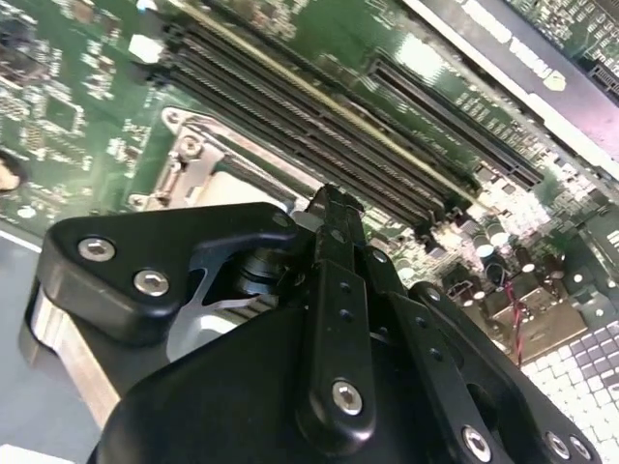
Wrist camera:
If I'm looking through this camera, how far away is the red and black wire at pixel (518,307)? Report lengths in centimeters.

20.4 cm.

